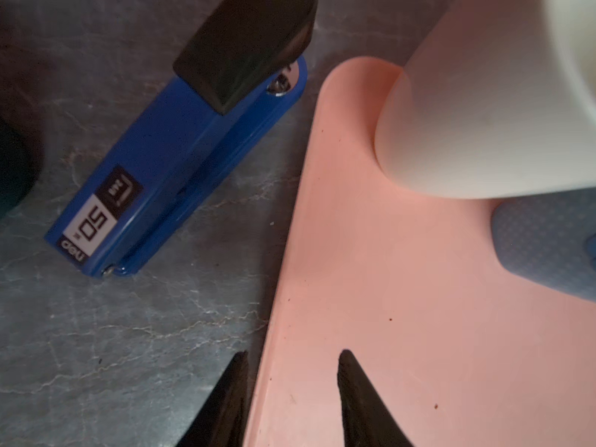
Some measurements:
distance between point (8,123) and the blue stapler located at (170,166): 10.2 centimetres
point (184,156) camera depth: 9.9 centimetres
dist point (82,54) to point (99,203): 9.3 centimetres
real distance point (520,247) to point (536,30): 13.6 centimetres
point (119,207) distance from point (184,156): 3.2 centimetres
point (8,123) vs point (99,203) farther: Point (8,123)
